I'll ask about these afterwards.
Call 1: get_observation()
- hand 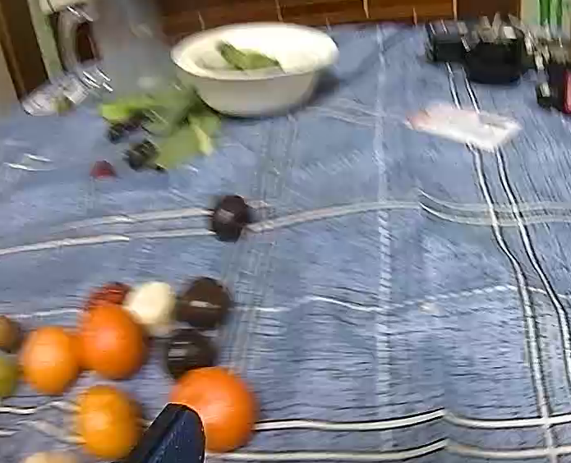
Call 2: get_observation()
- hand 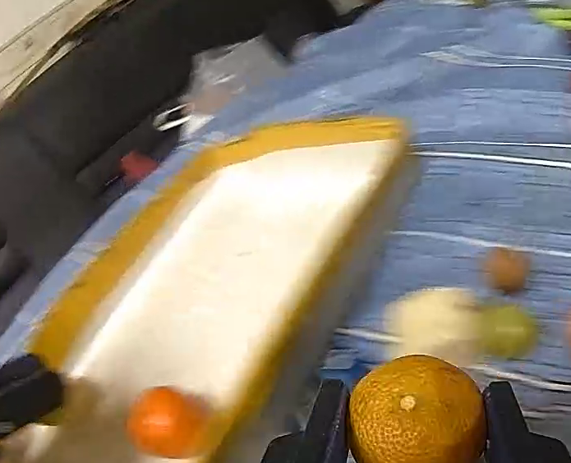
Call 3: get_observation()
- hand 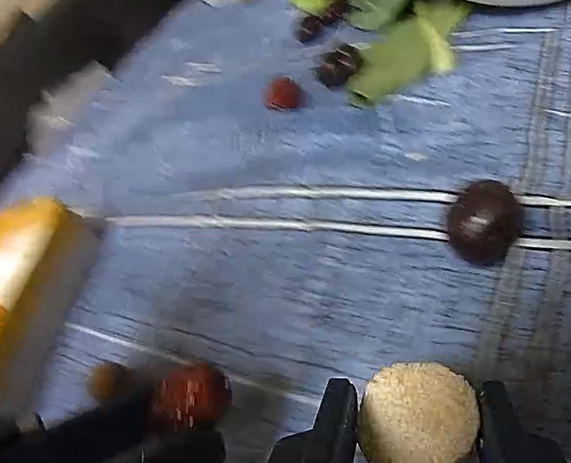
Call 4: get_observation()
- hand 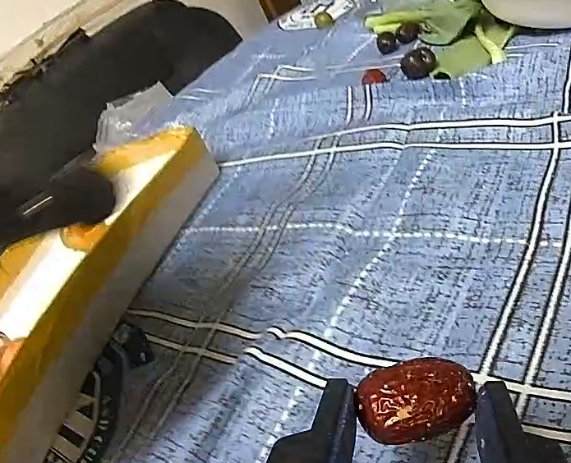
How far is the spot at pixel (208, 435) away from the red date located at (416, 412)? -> 11.6cm
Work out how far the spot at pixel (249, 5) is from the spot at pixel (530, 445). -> 191.6cm
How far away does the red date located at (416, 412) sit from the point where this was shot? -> 10.5cm
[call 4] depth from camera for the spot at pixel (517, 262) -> 18.8cm
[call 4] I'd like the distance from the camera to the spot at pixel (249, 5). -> 176.9cm
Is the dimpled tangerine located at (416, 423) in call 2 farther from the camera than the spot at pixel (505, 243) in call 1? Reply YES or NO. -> NO
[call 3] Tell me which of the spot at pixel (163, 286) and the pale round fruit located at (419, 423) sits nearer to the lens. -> the pale round fruit located at (419, 423)
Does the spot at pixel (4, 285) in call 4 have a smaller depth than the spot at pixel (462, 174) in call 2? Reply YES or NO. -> NO
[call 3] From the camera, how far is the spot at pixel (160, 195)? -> 30.0cm
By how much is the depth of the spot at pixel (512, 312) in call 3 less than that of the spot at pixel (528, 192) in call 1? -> 15.9cm
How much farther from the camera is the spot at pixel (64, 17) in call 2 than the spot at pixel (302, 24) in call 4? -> 54.1cm
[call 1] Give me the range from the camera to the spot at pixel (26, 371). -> 23.3cm
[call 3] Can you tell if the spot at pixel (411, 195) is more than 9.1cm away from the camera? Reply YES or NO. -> YES
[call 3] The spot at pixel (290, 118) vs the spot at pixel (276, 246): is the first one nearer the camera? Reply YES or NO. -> NO
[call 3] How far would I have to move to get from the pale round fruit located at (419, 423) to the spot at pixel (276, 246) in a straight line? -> 12.4cm
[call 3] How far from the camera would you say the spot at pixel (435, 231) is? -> 17.6cm
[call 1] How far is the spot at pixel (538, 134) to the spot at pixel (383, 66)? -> 21.3cm
